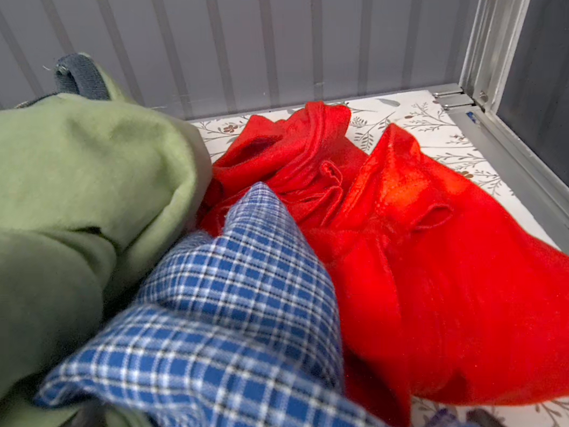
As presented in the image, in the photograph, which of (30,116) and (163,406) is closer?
(163,406)

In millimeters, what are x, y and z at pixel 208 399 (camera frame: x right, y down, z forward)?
(-15, 35, 71)

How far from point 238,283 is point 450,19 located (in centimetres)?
43.4

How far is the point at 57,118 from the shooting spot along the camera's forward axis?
137 mm

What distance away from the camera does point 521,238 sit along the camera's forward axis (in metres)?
0.18

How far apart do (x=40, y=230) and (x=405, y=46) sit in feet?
1.43

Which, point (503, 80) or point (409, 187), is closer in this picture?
point (409, 187)

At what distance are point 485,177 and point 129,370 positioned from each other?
30.7 centimetres

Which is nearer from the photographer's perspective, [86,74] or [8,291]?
[8,291]

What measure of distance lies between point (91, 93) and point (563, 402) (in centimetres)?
31.3

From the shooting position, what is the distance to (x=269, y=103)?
471mm

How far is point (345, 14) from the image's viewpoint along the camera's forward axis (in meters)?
0.41

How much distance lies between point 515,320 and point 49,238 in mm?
184

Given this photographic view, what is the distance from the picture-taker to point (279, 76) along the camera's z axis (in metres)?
0.45

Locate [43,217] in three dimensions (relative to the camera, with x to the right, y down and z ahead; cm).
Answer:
(-7.7, 0.1, 11.6)

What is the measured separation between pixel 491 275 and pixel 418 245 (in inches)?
1.38

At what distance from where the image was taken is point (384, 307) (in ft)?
0.43

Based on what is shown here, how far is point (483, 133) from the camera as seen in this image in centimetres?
38.6

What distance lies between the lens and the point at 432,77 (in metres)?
0.46

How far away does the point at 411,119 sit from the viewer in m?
0.38

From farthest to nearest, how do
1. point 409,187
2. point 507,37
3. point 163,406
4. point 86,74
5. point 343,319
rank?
point 507,37, point 86,74, point 409,187, point 343,319, point 163,406

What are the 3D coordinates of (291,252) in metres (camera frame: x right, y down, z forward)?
(0.002, 0.013, 0.127)

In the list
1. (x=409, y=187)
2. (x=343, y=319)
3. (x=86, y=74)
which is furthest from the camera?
(x=86, y=74)
